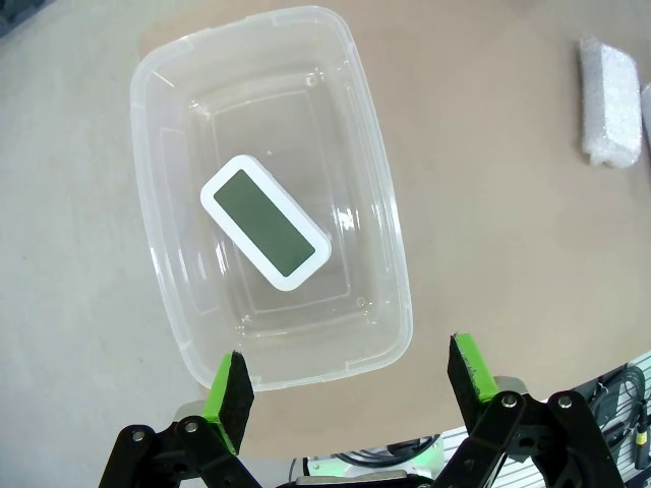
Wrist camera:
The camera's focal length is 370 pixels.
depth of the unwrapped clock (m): 0.351
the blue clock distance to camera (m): not in the image
